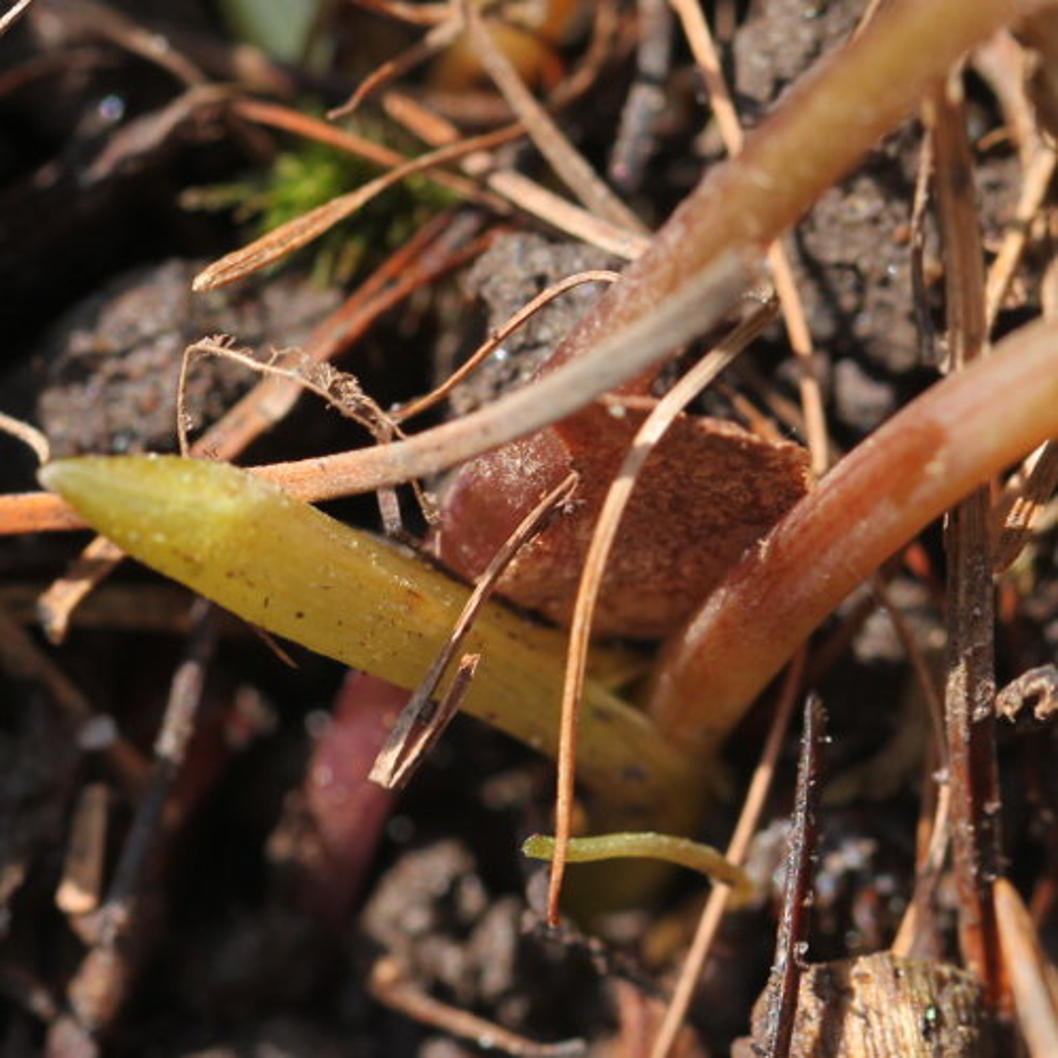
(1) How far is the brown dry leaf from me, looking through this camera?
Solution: 67 millimetres
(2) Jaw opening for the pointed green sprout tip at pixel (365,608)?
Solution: 4 millimetres
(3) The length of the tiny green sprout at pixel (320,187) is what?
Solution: 11 millimetres
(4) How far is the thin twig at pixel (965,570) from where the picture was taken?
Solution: 65 millimetres
